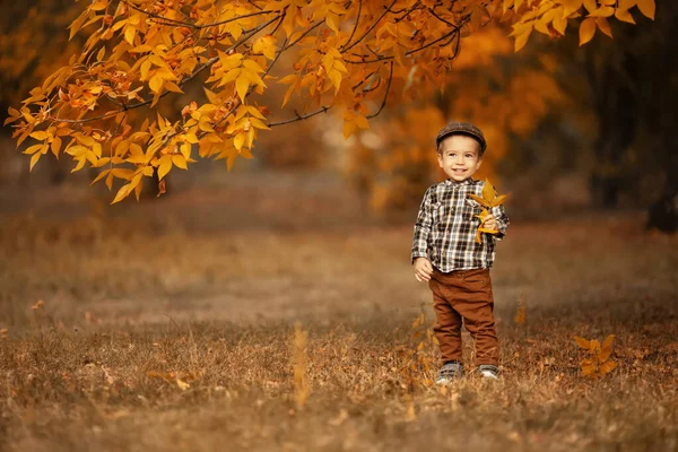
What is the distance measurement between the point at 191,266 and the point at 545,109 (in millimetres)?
13095

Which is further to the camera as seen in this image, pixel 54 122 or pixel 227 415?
pixel 54 122

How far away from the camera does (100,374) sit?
10000 mm

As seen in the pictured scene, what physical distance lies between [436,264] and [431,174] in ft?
105

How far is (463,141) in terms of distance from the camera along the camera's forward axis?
10.2m

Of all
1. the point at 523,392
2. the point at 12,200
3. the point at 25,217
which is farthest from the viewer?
the point at 12,200

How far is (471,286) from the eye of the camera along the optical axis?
396 inches

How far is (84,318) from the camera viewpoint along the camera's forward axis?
17.4 meters

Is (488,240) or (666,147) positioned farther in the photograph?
(666,147)

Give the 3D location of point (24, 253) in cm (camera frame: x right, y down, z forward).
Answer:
(-538, 47, 2658)

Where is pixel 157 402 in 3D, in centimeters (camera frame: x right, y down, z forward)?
(-97, 94, 829)

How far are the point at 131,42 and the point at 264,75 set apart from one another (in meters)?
0.87

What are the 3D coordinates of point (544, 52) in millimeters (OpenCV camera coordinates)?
(4580, -3874, 34719)

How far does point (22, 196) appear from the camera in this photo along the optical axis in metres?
62.0

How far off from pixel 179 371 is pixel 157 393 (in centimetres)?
119

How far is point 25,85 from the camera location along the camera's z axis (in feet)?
63.0

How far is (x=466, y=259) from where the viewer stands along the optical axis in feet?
33.0

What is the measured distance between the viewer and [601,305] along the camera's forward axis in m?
16.7

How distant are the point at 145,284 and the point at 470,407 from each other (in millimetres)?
15313

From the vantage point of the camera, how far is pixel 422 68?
12.7 metres

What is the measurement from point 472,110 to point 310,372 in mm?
26216

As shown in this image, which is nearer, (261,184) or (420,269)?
(420,269)

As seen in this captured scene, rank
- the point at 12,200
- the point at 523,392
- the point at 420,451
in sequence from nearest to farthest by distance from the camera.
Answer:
the point at 420,451 < the point at 523,392 < the point at 12,200
